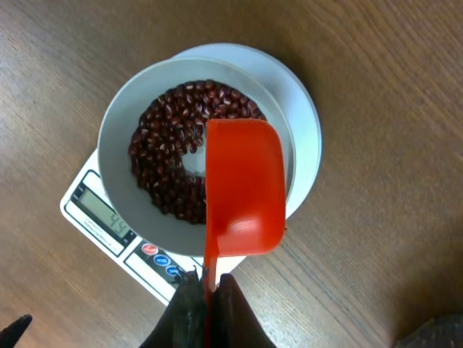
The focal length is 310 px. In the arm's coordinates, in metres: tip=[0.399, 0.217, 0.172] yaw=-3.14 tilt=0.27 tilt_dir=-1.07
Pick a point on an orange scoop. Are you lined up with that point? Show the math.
Orange scoop: at (246, 179)
Going straight down, the gripper lands at: (242, 173)
Offset right in the image ≈ 0.008 m
Offset up in the image ≈ 0.030 m
Image right, in the arm's axes = (cos(yaw), sin(yaw)) = (cos(-3.14), sin(-3.14)) = (-1.000, -0.002)
Image up, in the arm's axes = (-sin(yaw), cos(yaw)) = (0.002, -1.000)
Move = offset right · image right + offset up · image up = 0.008 · (-1.000, -0.002) + 0.030 · (0.002, -1.000) = (-0.008, -0.030) m
Goal = tip + move = (0.399, 0.217) + (-0.008, -0.030) = (0.391, 0.187) m
Distance to move = √((-0.008)² + (-0.030)²) = 0.031 m
Lined up (within 0.02 m)? 0.031 ≥ 0.02, so no
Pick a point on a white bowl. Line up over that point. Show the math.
White bowl: at (177, 236)
Going straight down, the gripper lands at: (242, 173)
Offset right in the image ≈ -0.041 m
Offset up in the image ≈ -0.033 m
Image right, in the arm's axes = (cos(yaw), sin(yaw)) = (cos(-3.14), sin(-3.14)) = (-1.000, -0.002)
Image up, in the arm's axes = (-sin(yaw), cos(yaw)) = (0.002, -1.000)
Move = offset right · image right + offset up · image up = -0.041 · (-1.000, -0.002) + (-0.033) · (0.002, -1.000) = (0.041, 0.033) m
Goal = tip + move = (0.399, 0.217) + (0.041, 0.033) = (0.440, 0.250) m
Distance to move = √(0.041² + 0.033²) = 0.053 m
Lined up to begin with (within 0.02 m)? 0.053 ≥ 0.02, so no
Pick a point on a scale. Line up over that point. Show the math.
Scale: at (151, 264)
Going straight down, the gripper lands at: (242, 173)
Offset right in the image ≈ -0.079 m
Offset up in the image ≈ -0.084 m
Image right, in the arm's axes = (cos(yaw), sin(yaw)) = (cos(-3.14), sin(-3.14)) = (-1.000, -0.002)
Image up, in the arm's axes = (-sin(yaw), cos(yaw)) = (0.002, -1.000)
Move = offset right · image right + offset up · image up = -0.079 · (-1.000, -0.002) + (-0.084) · (0.002, -1.000) = (0.079, 0.084) m
Goal = tip + move = (0.399, 0.217) + (0.079, 0.084) = (0.478, 0.301) m
Distance to move = √(0.079² + 0.084²) = 0.115 m
Lined up to begin with (within 0.02 m)? 0.115 ≥ 0.02, so no
